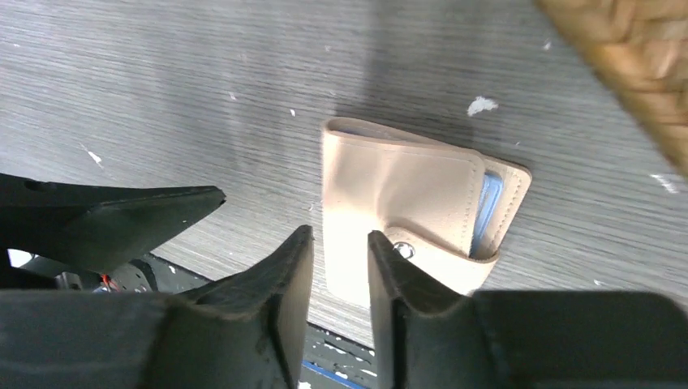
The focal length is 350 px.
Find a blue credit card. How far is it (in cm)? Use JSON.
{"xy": [493, 184], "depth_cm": 13.4}
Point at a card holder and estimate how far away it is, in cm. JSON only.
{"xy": [402, 180], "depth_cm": 13.4}
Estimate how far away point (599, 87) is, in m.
0.11
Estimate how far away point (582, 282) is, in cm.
15.1
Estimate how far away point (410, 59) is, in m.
0.13
